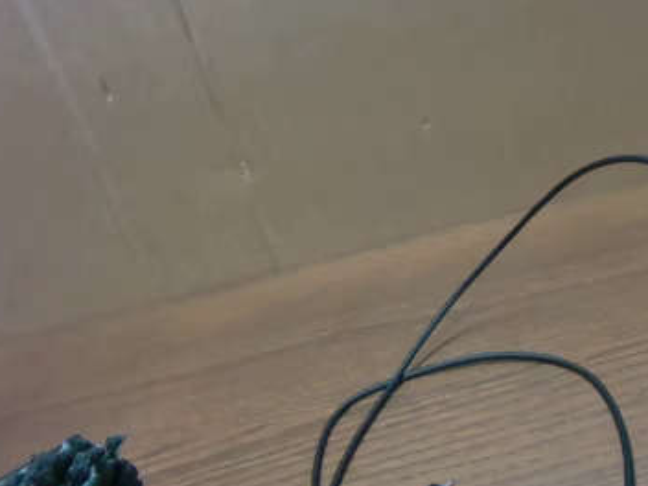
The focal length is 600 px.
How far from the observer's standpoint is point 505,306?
0.457 metres

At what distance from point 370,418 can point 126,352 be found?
31.4 centimetres

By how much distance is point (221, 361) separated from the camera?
20.90 inches

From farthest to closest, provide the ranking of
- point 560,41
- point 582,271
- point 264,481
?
point 560,41 → point 582,271 → point 264,481

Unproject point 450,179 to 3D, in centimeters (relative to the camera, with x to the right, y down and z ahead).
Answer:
(13.1, -6.6, 60.6)

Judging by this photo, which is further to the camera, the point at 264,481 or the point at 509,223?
the point at 509,223

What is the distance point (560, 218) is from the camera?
22.14 inches

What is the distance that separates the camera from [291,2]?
561 mm

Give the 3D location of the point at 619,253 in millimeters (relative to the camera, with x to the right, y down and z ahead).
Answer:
(247, 8, 469)

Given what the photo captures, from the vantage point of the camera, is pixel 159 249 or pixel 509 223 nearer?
pixel 509 223

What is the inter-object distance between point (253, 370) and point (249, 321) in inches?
3.65

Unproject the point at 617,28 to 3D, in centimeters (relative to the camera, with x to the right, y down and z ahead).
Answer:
(27.5, -20.2, 52.8)

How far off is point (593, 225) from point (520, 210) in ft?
0.312

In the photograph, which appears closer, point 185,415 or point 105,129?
point 185,415

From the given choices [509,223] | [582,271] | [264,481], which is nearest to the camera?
[264,481]

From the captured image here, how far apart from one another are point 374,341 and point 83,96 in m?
0.380

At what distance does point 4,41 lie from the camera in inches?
24.10

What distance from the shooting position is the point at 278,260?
2.188 ft

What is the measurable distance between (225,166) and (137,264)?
156mm

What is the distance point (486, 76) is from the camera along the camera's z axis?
562 millimetres

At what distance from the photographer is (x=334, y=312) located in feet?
1.789

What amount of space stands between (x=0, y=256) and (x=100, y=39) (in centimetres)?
27.2

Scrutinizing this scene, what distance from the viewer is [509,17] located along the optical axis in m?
0.538
